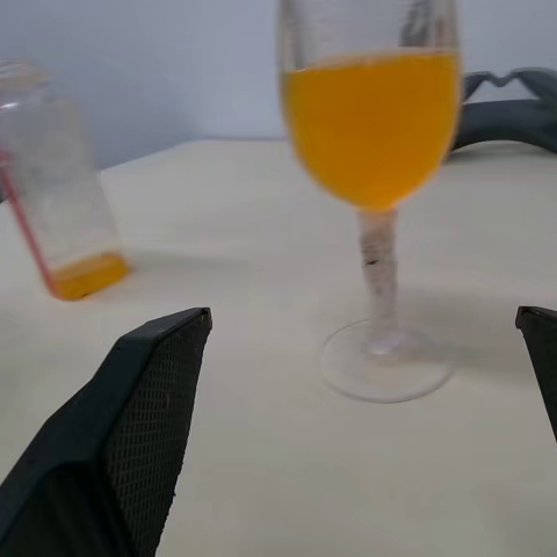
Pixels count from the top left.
**Does the bottle seen at (36, 147) fail to be nearer the camera than the drink?**
Yes

**If the drink is struck on the side facing toward the bottle seen at (36, 147), which way does it get knocked from the camera's view, left or right?**
Right

**Which side edge of the frame is the drink farthest from: right or left?**
Left

**With +z pointing forward from the camera, does the bottle seen at (36, 147) have the lesser z coordinate compared with the drink?**
No

